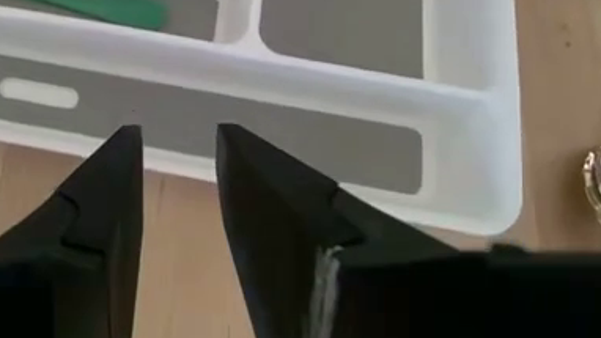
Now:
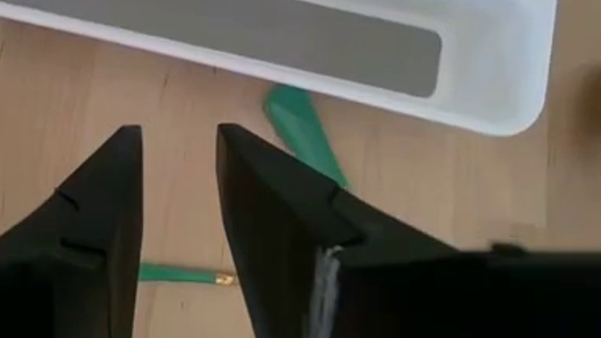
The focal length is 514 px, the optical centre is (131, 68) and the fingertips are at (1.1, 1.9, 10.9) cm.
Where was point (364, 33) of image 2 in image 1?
[347, 135]
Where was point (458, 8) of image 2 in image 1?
[433, 109]
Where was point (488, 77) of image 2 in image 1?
[468, 175]
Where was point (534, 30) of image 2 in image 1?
[503, 128]
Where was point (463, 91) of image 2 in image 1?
[446, 188]
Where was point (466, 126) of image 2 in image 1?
[455, 225]
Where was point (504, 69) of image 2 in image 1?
[481, 168]
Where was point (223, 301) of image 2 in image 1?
out of view
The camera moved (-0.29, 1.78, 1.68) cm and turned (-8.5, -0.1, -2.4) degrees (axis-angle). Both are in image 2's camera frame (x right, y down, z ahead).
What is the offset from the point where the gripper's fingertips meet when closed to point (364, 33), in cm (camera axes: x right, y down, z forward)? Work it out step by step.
In image 1: (347, 135)
Lens distortion: small
With the camera's turn undone = (347, 135) rotated by (8.5, 0.1, 2.4) degrees = (345, 67)
Parallax in y = 67 - 33 = 34 px
Pixels from centre = 67 - 68 = -1 px
Depth = (focal length · move down - pixels from centre · move ahead) / parallax = (514 · 1.78 - (-1) · 1.68) / 34 = (914.92 - (-1.68)) / 34 = 916.6 / 34 = 27.0 cm
Right of the camera = (x - centre x) · depth / focal length = (364 - 131) · 27.0 / 514 = 12.2 cm
Down from the camera = (y - centre y) · depth / focal length = (33 - 68) · 27.0 / 514 = -1.8 cm
Offset = (right, down, depth) - fingertips = (12.2, -1.8, 27.0) - (1.1, 1.9, 10.9) = (11.1, -3.7, 16.1) cm
Between the fingers? no
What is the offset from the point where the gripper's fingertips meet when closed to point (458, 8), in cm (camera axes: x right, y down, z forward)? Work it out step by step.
In image 1: (433, 109)
Lens distortion: small
With the camera's turn undone = (433, 109) rotated by (8.5, 0.1, 2.4) degrees = (433, 45)
Parallax in y = 45 - 8 = 37 px
Pixels from centre = 45 - 68 = -23 px
Depth = (focal length · move down - pixels from centre · move ahead) / parallax = (514 · 1.78 - (-23) · 1.68) / 37 = (914.92 - (-38.64)) / 37 = 953.56 / 37 = 25.8 cm
Right of the camera ≈ 16.6 cm
Down from the camera ≈ -3.0 cm
Offset = (right, down, depth) - fingertips = (16.6, -3.0, 25.8) - (1.1, 1.9, 10.9) = (15.5, -4.9, 14.9) cm
Between the fingers? no
